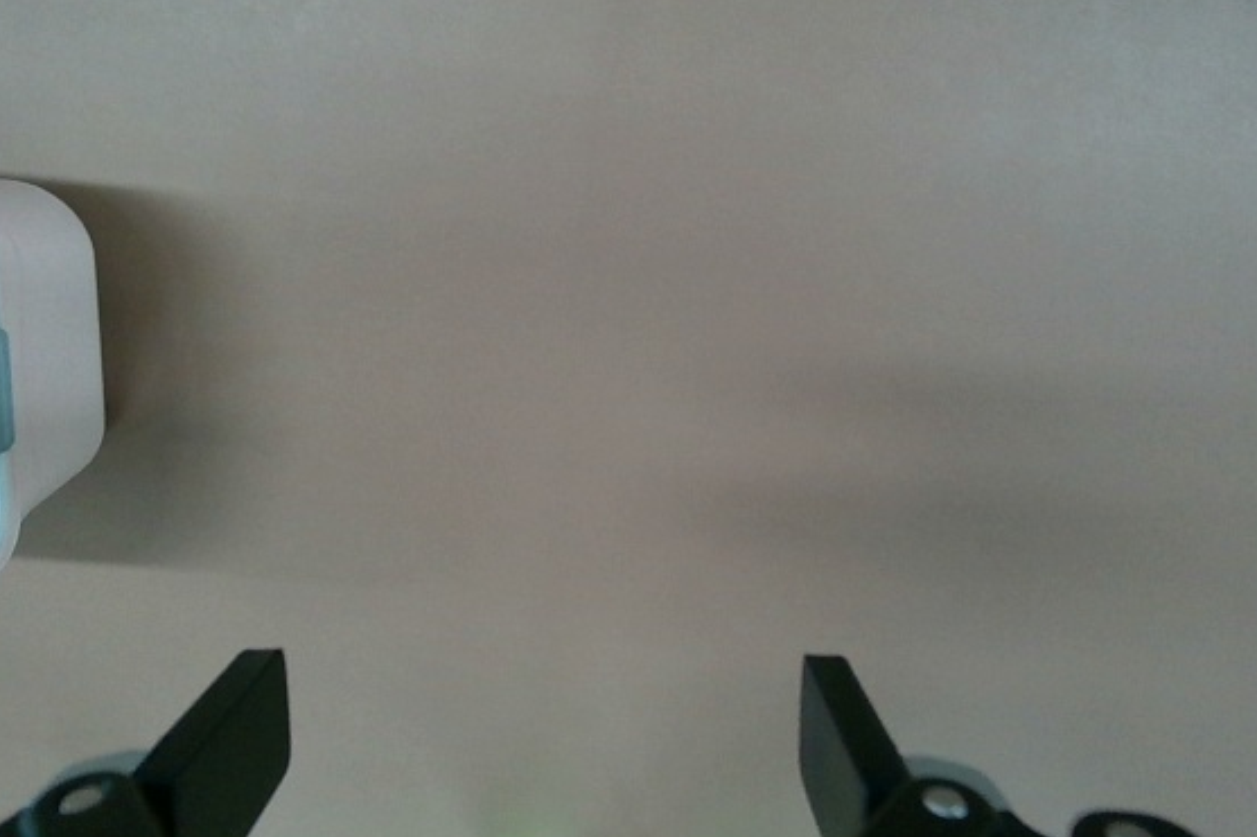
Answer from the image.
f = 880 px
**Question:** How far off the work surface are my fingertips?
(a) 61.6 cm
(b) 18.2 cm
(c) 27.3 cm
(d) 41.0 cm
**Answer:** (d)

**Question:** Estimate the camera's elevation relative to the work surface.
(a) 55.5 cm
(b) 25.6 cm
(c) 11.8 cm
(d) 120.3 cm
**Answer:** (a)

